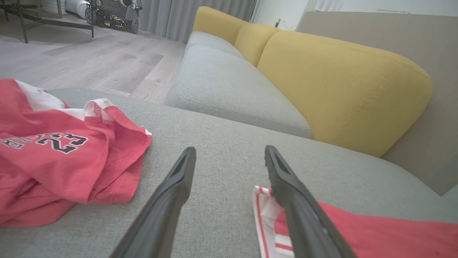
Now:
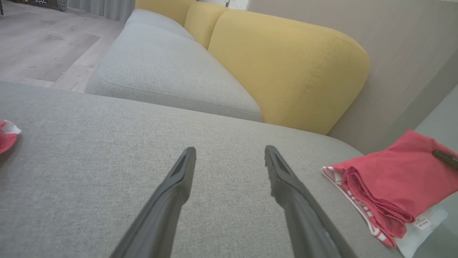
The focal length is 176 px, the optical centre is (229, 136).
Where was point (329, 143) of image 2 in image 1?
[383, 166]
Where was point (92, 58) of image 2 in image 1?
[158, 74]
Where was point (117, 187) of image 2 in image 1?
[216, 179]
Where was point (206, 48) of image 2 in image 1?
[256, 66]
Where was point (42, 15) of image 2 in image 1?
[119, 37]
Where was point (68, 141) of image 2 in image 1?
[179, 143]
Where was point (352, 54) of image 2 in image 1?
[412, 77]
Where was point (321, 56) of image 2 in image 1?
[377, 79]
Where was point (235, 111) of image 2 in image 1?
[286, 128]
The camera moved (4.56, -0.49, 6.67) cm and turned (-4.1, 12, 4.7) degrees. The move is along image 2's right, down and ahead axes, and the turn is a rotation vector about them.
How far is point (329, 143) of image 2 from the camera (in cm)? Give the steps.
Same point in image 1: (383, 166)
Lens distortion: too large to triangulate
Depth by eye ≈ 52.2 cm
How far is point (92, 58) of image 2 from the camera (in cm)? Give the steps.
Same point in image 1: (158, 74)
Lens distortion: too large to triangulate
Depth by eye ≈ 126.4 cm
